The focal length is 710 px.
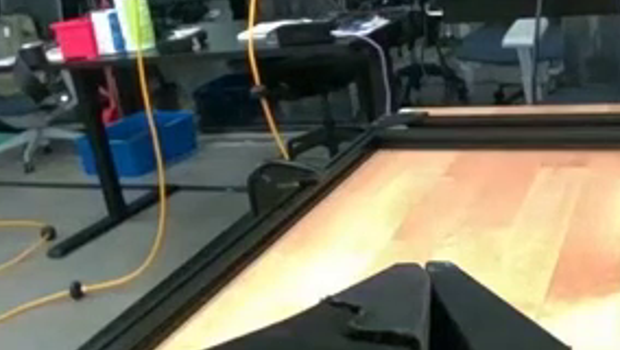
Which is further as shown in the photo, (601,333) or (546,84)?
(546,84)

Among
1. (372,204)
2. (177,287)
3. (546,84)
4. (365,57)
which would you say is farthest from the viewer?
(546,84)

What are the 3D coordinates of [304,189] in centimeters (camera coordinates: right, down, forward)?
(-0.4, 1.4, 69.9)

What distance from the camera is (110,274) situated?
2.89 meters

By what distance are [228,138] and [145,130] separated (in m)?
0.73

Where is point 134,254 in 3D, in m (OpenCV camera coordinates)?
(-0.737, 0.337, 3.034)

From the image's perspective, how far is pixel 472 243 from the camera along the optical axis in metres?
0.57

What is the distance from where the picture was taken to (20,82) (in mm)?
2924

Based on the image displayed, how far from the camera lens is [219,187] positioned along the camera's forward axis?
3.68 meters

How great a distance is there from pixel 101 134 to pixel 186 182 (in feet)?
2.04

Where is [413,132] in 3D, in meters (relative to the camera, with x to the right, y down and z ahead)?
(0.124, -0.051, 0.838)

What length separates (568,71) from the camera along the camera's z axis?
250.8 cm

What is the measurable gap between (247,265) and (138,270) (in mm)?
2387

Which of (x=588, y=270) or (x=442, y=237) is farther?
(x=442, y=237)

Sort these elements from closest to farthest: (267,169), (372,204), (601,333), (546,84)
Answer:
(601,333) → (372,204) → (267,169) → (546,84)

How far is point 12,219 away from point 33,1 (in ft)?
5.25

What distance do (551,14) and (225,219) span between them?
2337 millimetres

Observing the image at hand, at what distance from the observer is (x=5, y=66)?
2948 mm

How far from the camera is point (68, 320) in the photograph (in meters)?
2.55

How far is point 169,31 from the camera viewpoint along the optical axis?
2.70m

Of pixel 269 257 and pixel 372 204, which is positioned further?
pixel 372 204

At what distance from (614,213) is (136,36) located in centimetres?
232.3

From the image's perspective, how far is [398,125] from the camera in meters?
0.87
